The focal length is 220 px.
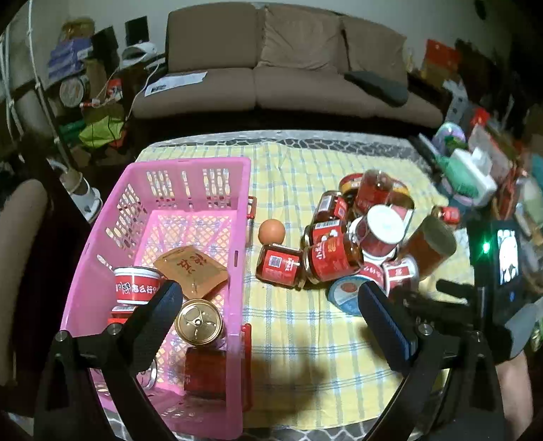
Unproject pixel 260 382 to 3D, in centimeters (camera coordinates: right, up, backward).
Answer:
(-1.2, -18.3, -19.8)

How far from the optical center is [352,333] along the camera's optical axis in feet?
0.788

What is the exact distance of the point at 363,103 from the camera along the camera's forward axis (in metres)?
0.913

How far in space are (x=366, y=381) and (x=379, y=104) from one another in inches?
46.21

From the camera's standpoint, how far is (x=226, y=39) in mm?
995

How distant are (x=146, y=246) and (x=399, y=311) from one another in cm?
34.3

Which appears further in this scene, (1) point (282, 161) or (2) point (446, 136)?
(2) point (446, 136)

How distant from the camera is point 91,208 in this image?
2.709 ft

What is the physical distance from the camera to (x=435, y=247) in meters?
0.241

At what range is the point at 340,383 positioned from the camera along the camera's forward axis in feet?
0.645

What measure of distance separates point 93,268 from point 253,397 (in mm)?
239

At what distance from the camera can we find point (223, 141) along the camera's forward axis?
1.644 feet

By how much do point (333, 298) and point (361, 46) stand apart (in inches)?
63.13

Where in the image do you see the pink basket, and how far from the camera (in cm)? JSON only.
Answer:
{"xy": [186, 178], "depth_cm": 31.0}

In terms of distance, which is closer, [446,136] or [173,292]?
[173,292]

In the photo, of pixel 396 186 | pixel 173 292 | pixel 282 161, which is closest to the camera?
pixel 173 292

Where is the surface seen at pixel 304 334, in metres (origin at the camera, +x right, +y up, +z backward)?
(0.041, -0.139, -0.239)

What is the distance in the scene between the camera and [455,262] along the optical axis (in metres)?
0.308
